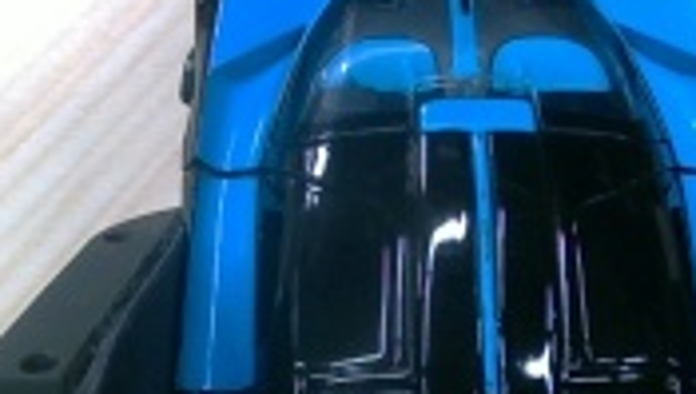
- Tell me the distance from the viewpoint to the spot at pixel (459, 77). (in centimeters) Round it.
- about 9 cm
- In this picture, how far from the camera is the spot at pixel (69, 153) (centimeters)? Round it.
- about 17 cm
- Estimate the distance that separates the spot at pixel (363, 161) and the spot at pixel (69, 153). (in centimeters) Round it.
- about 11 cm
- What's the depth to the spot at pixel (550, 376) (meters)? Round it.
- about 0.07 m
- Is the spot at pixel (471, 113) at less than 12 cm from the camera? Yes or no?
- yes
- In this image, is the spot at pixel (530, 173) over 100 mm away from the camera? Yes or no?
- no
